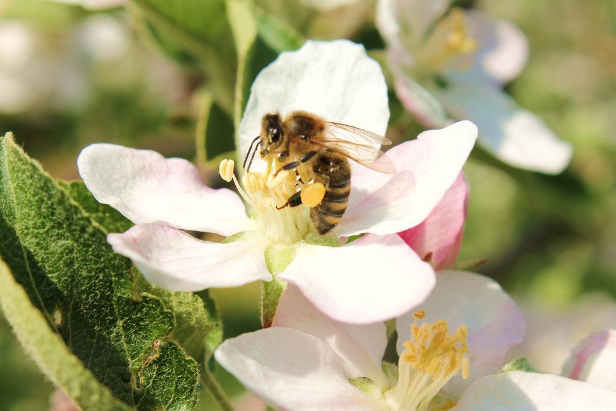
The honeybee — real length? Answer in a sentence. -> The true length of the honeybee, not its pixel size, is 1.3 cm.
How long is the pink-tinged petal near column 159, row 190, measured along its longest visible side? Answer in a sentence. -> Measured end to end, the pink-tinged petal near column 159, row 190 is approximately 1.7 cm.
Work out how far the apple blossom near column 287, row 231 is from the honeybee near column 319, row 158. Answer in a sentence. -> The Euclidean distance from the apple blossom near column 287, row 231 to the honeybee near column 319, row 158 measures 0.8 cm.
